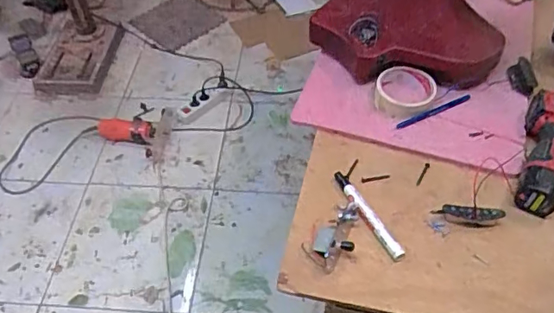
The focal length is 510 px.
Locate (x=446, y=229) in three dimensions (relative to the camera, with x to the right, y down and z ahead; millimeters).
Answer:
(212, 91, 639)

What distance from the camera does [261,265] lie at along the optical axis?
1.385m

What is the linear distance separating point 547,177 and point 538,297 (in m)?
0.153

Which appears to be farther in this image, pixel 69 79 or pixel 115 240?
pixel 69 79

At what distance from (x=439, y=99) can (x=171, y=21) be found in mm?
1480

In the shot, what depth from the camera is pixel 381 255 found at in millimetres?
615

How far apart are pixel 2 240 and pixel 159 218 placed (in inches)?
17.78

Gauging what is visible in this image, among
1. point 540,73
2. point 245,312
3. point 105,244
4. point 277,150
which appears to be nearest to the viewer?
point 540,73

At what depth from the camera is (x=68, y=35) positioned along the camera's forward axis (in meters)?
1.952

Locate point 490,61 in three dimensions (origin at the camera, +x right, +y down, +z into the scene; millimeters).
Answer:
(326, -144, 779)

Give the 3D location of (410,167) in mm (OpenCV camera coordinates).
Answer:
(185, 15, 707)

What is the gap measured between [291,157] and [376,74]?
0.833 metres

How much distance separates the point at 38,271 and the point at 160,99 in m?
0.701

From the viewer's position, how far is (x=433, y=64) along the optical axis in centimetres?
78.4

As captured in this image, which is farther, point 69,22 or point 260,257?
point 69,22

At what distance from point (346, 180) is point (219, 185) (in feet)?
3.040

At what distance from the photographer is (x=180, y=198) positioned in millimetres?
1528

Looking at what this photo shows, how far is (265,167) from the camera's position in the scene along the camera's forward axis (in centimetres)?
159.9

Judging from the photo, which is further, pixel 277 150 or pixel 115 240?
pixel 277 150

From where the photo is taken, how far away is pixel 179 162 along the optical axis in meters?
1.626

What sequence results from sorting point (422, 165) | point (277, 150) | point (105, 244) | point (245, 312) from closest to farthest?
point (422, 165)
point (245, 312)
point (105, 244)
point (277, 150)

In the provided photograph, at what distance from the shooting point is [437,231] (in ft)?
2.096

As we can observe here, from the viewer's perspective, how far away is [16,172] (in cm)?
159.9
